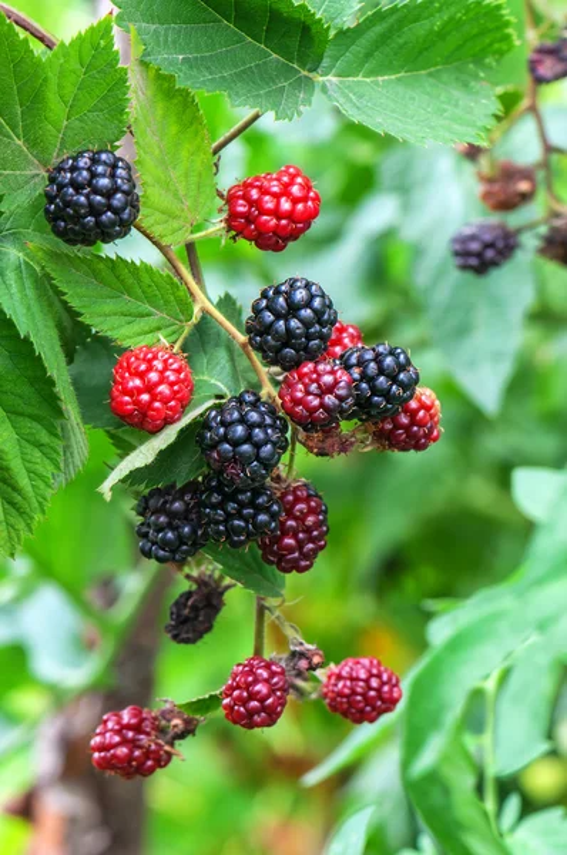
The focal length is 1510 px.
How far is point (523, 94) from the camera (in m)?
0.45
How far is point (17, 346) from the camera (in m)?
0.30
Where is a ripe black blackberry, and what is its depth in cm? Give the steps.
Location: (91, 198)
Endpoints: (64, 241), (117, 157)
Apparent size = √((117 − 64)² + (241 − 157)²) = 99 px
Actual size ≈ 1.9 cm
Distance = focal length × actual size / apparent size = 1510 × 1.9 / 99 = 29.0 cm
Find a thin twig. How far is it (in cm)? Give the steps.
Location: (212, 311)
Endpoints: (137, 223), (275, 399)
Apparent size = √((275 − 137)² + (399 − 223)²) = 224 px
Actual size ≈ 4.5 cm
Distance = focal length × actual size / apparent size = 1510 × 4.5 / 224 = 30.3 cm
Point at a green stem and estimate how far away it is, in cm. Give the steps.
Location: (490, 748)
Endpoints: (493, 671), (495, 832)
Apparent size = √((495 − 493)² + (832 − 671)²) = 161 px
Actual size ≈ 4.3 cm
Distance = focal length × actual size / apparent size = 1510 × 4.3 / 161 = 40.3 cm
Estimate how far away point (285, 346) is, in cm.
29.2
